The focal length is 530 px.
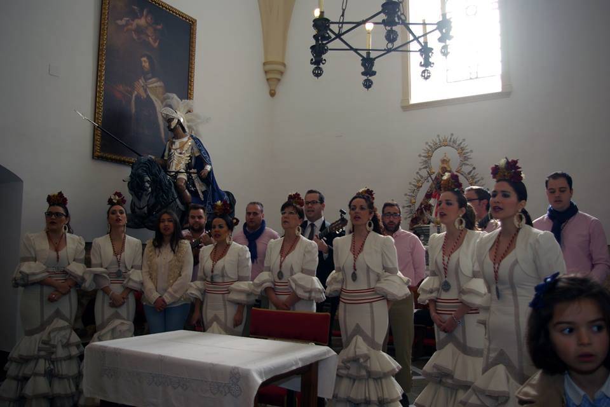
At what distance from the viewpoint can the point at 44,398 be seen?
4.82m

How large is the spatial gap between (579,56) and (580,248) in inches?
206

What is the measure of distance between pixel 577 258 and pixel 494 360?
182cm

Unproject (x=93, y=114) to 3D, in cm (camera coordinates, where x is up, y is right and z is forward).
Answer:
(129, -305, 764)

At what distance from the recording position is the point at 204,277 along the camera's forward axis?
5.05m

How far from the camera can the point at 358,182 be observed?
10.5 metres

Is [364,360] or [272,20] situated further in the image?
[272,20]

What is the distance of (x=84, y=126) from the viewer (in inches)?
297

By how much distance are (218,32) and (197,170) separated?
3415mm

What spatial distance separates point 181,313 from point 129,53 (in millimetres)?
4884

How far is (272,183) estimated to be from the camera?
11422 millimetres

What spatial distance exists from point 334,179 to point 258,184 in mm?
1627

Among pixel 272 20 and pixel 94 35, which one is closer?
pixel 94 35

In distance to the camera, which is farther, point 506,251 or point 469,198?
point 469,198

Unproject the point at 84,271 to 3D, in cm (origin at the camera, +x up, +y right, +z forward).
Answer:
(-67, -217, 521)

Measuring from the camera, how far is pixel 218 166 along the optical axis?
32.9 ft

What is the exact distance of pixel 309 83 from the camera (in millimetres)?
11164

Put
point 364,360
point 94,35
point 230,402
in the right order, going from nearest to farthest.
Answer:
point 230,402 → point 364,360 → point 94,35

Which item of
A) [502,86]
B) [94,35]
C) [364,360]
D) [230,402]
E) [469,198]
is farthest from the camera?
[502,86]

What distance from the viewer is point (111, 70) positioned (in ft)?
26.1

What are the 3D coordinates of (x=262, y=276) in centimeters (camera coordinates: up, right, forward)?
(-67, -39, 487)

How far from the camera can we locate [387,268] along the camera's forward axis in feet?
14.1

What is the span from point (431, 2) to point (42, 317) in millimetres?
8875
